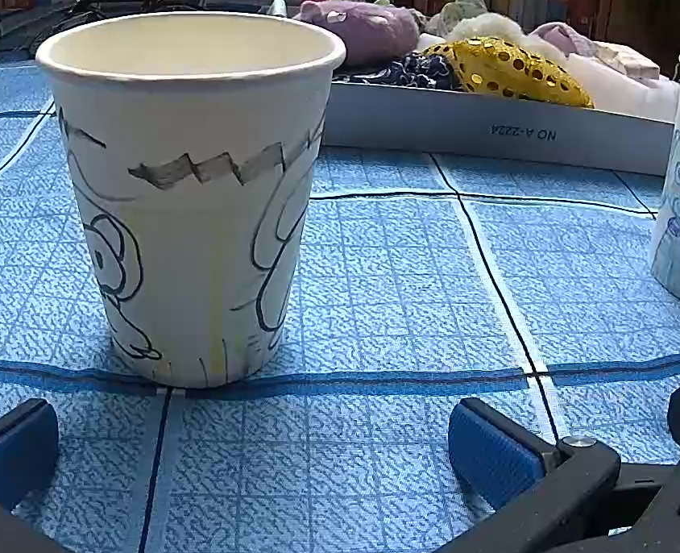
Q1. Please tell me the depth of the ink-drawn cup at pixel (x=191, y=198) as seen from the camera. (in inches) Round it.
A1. 5 inches

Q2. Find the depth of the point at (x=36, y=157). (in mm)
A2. 275 millimetres

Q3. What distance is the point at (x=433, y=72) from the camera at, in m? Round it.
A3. 0.32 metres

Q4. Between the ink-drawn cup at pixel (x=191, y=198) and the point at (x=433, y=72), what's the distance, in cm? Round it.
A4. 24 centimetres

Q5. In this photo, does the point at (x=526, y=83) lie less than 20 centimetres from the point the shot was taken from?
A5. no

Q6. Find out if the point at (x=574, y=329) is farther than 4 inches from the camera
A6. yes

